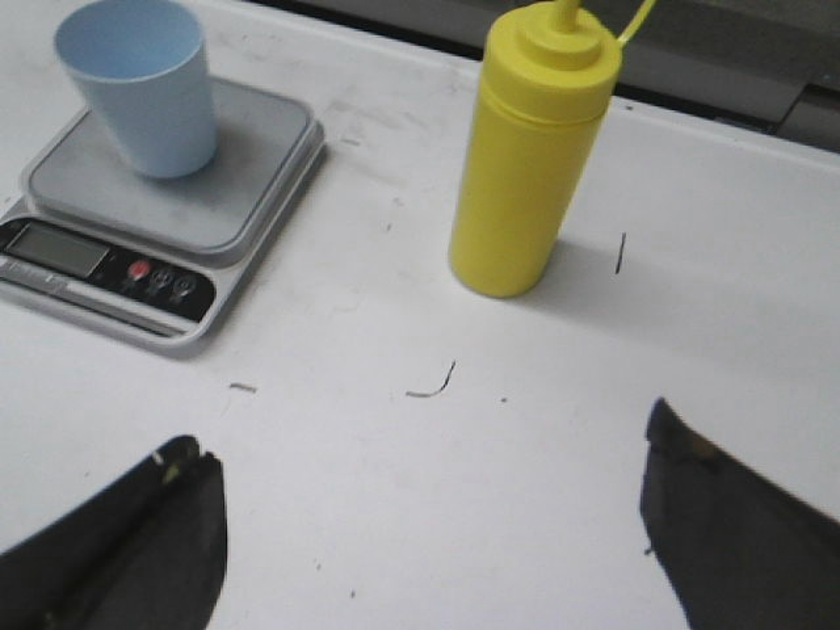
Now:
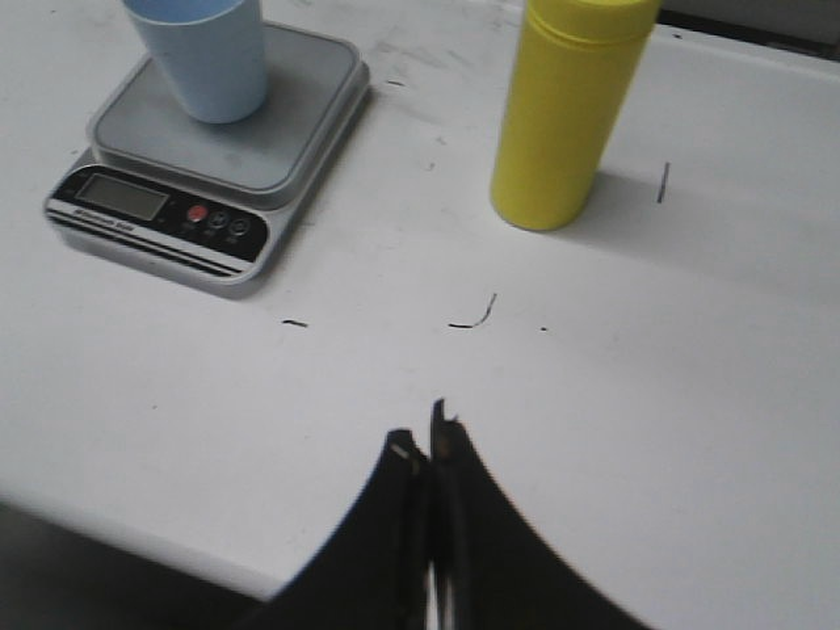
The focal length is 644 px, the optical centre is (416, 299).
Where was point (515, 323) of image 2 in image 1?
[473, 393]
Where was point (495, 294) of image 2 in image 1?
[454, 362]
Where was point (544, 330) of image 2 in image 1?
[504, 401]
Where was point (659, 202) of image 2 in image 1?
[617, 273]
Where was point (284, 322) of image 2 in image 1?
[231, 386]
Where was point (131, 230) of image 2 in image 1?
[67, 285]
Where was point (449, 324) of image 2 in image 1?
[406, 393]
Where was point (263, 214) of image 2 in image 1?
[210, 273]
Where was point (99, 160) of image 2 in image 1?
[33, 211]
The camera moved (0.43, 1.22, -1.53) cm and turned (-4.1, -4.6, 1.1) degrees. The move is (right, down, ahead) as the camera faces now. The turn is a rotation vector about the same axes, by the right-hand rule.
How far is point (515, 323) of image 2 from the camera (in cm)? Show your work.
Same point in image 1: (473, 393)
Lens distortion: small
Corrected for the turn = (473, 393) rotated by (4.1, 4.6, -1.1) degrees = (526, 345)
Disparity in y = 345 - 323 = 22 px
Pixels from centre = 345 - 299 = 46 px
Depth = (focal length · move down - pixels from centre · move ahead) / disparity = (644 · 1.22 - 46 · (-1.53)) / 22 = (785.68 - (-70.38)) / 22 = 856.06 / 22 = 38.9 cm
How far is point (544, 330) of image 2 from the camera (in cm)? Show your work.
Same point in image 1: (504, 401)
Lens distortion: small
Corrected for the turn = (504, 401) rotated by (4.1, 4.6, -1.1) degrees = (558, 353)
Disparity in y = 353 - 330 = 23 px
Pixels from centre = 353 - 299 = 54 px
Depth = (focal length · move down - pixels from centre · move ahead) / disparity = (644 · 1.22 - 54 · (-1.53)) / 23 = (785.68 - (-82.62)) / 23 = 868.3 / 23 = 37.8 cm
